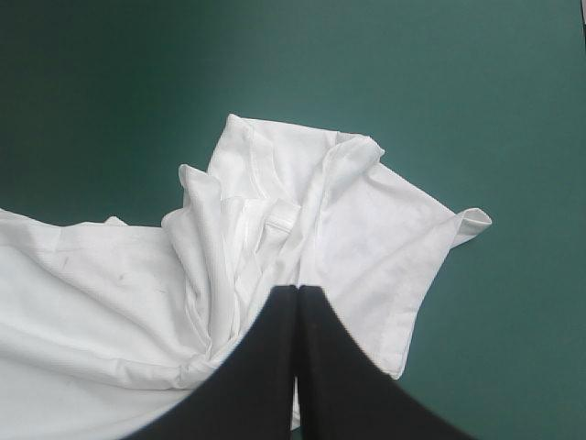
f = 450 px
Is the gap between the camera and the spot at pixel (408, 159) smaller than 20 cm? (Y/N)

N.

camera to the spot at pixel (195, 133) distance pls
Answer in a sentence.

It's roughly 45.1 cm from the lens.

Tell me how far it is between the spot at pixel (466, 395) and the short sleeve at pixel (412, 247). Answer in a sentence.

The distance is about 12.7 cm.

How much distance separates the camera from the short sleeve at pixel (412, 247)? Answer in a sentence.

I'd say 41.1 cm.

